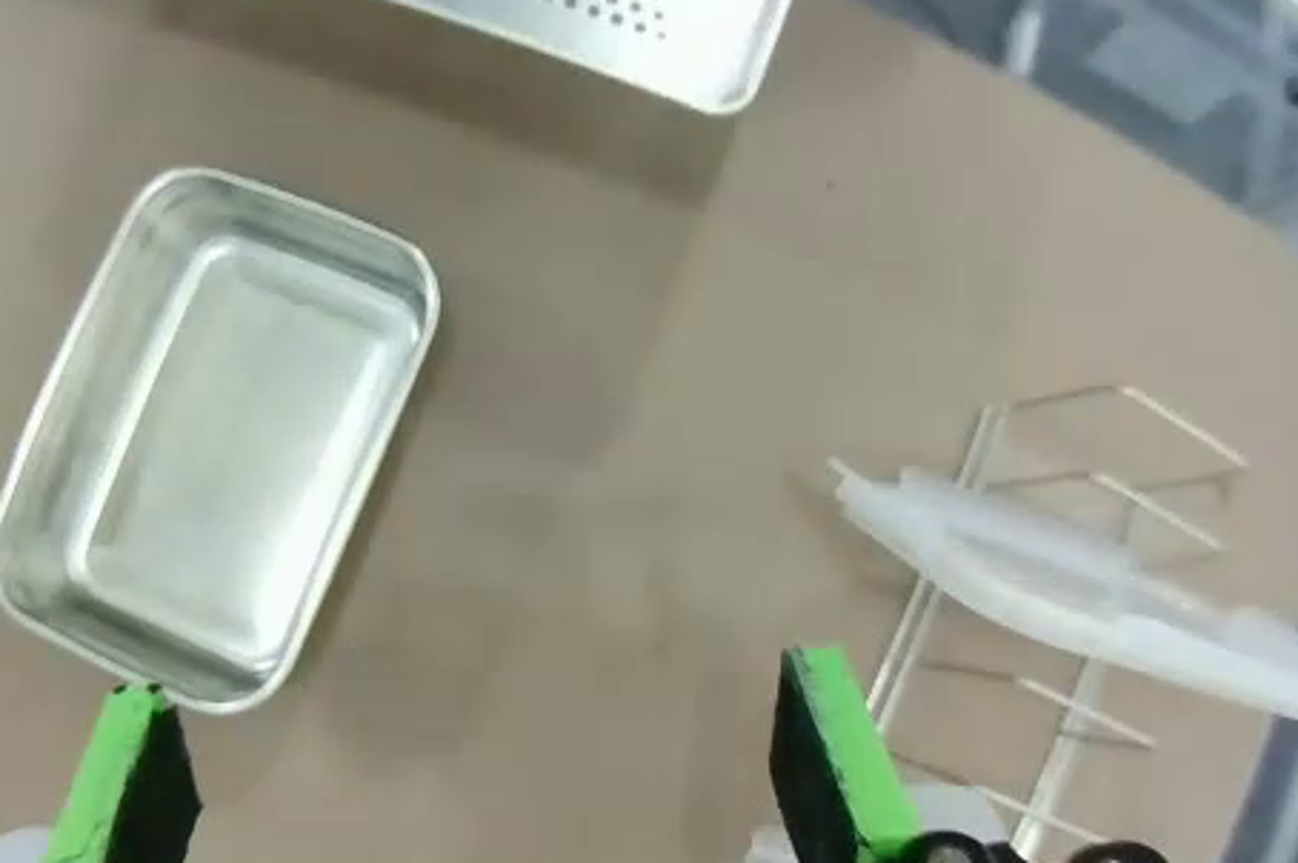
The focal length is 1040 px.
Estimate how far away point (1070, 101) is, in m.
1.36
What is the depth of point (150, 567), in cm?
41.2
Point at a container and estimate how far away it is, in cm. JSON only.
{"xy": [215, 412], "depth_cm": 41.9}
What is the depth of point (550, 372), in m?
0.42
